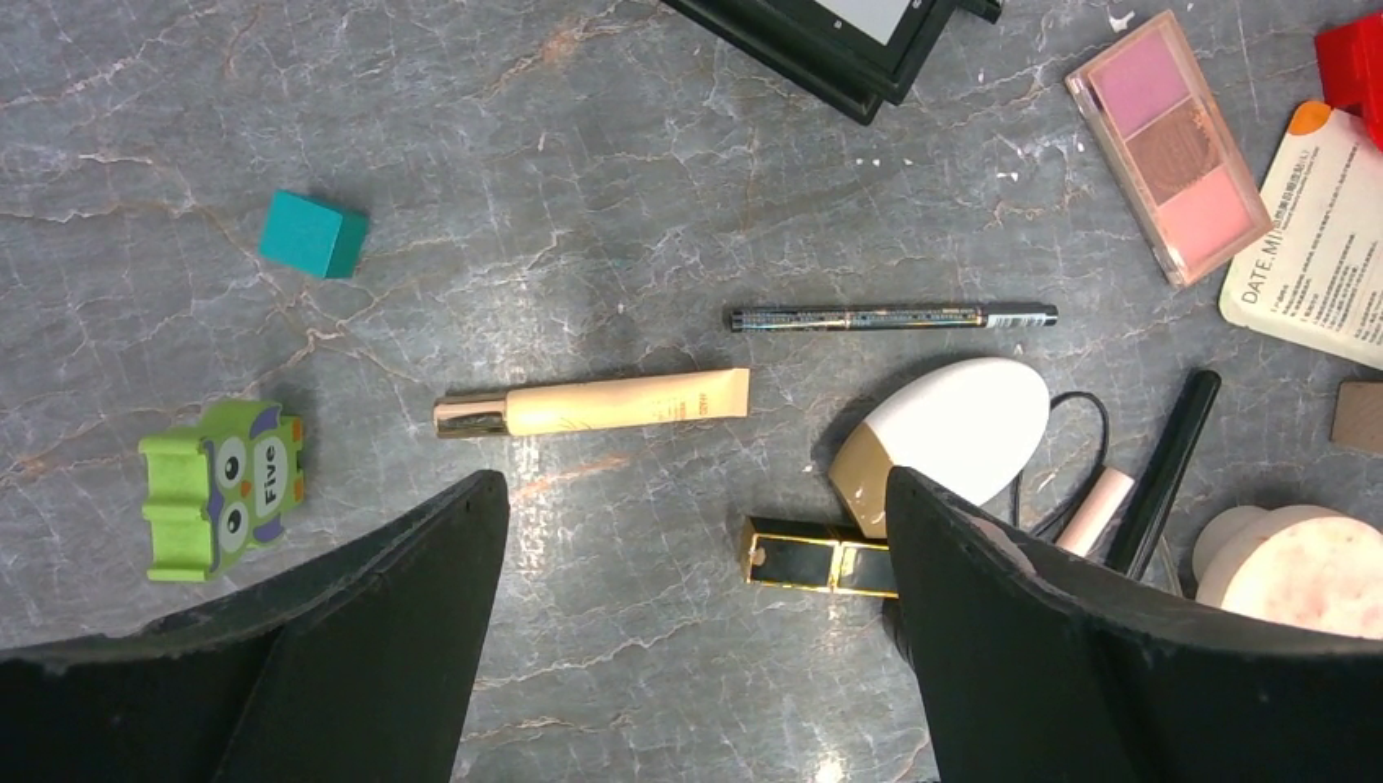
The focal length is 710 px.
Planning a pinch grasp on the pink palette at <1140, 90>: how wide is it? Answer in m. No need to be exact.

Best guess: 0.05m.

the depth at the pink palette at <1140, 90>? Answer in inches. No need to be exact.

Somewhere near 11in.

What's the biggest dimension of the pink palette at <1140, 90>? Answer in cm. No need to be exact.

Around 10cm long.

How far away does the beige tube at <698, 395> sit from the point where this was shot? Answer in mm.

Approximately 283mm.

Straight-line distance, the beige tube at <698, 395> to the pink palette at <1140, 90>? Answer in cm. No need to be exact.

Around 22cm.

